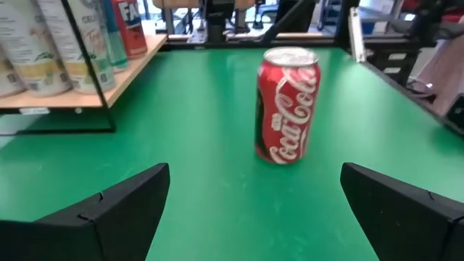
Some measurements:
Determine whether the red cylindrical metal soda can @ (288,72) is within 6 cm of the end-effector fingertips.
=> No.
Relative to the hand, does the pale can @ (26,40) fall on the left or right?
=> Left, as far as I can tell.
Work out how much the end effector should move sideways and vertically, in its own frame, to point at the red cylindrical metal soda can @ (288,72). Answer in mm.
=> It's 40 mm right and 34 mm up in the gripper's frame.
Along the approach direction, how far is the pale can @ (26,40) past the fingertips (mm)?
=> Roughly 215 mm.
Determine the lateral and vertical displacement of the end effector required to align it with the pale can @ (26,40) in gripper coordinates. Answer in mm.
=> To line the gripper up with the pale can @ (26,40) in its own frame, it should move 271 mm left and 65 mm up.
